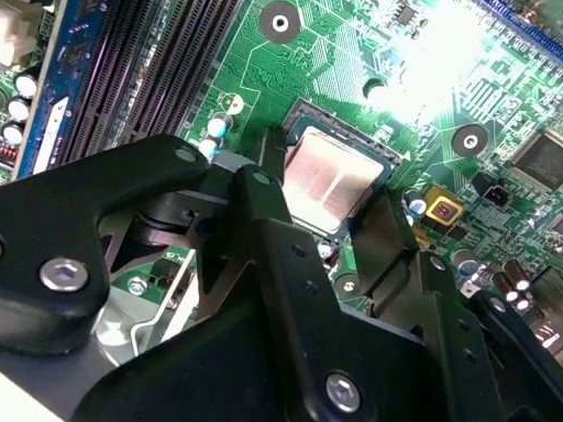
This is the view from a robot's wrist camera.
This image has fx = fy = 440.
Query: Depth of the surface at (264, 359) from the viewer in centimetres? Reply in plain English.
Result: About 6.9 cm from the camera.
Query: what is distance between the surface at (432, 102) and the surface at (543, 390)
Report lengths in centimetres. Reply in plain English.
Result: Roughly 8.9 cm.
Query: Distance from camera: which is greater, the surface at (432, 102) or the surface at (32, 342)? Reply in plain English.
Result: The surface at (432, 102) lies farther out.
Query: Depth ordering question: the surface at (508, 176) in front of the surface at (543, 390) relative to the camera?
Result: Nope
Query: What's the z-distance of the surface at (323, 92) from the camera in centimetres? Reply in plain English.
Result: About 14.0 cm.
